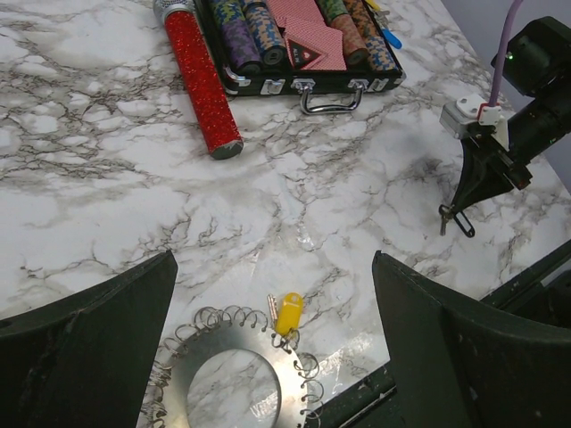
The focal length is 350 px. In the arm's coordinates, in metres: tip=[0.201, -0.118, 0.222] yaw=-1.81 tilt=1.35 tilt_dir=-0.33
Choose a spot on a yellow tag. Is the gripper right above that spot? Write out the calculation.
Yellow tag: pixel (292, 303)
Spot straight below the gripper: (198, 329)
Error right in the image ≈ 0.090 m
Error up in the image ≈ 0.029 m
Image right, in the arm's axes = (cos(yaw), sin(yaw)) = (cos(-1.81), sin(-1.81)) = (-0.237, -0.972)
Image up, in the arm's axes = (-sin(yaw), cos(yaw)) = (0.972, -0.237)
Move = error right × image right + error up × image up = 0.090 × (-0.237, -0.972) + 0.029 × (0.972, -0.237) = (0.007, -0.094) m
Target = tip + move = (0.201, -0.118) + (0.007, -0.094) = (0.208, -0.212) m
Length of the move = √(0.007² + (-0.094)²) = 0.094 m
Lined up (within 0.02 m)? 0.094 ≥ 0.02, so no
